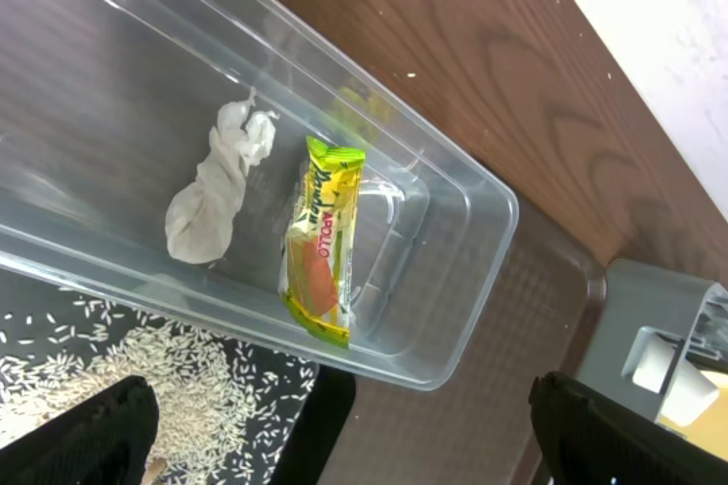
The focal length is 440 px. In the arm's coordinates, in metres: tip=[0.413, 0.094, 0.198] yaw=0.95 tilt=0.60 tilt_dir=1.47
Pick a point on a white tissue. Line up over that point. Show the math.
White tissue: at (204, 209)
Where the gripper would land: (177, 255)
Gap right in the image ≈ 0.016 m
Gap up in the image ≈ 0.026 m
Image right, in the arm's axes = (cos(yaw), sin(yaw)) = (cos(0.95), sin(0.95)) = (0.582, 0.813)
Image up, in the arm's axes = (-sin(yaw), cos(yaw)) = (-0.813, 0.582)
Move = gap right · image right + gap up · image up = 0.016 · (0.582, 0.813) + 0.026 · (-0.813, 0.582) = (-0.012, 0.028) m
Target = tip + move = (0.413, 0.094) + (-0.012, 0.028) = (0.401, 0.122) m
Length of the move = √((-0.012)² + 0.028²) = 0.030 m
Lined up before the move (within 0.02 m)? 0.030 ≥ 0.02, so no
